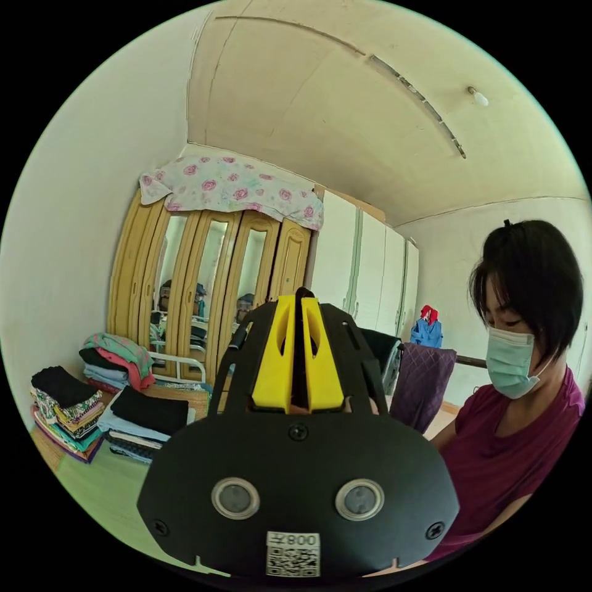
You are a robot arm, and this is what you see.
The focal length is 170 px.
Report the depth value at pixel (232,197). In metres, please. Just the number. 1.707
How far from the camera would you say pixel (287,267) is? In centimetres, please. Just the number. 212.4
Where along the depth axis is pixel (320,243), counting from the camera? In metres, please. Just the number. 2.159
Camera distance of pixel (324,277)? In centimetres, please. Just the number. 218.3
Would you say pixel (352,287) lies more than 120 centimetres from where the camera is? Yes
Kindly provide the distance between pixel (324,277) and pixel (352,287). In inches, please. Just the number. 18.7
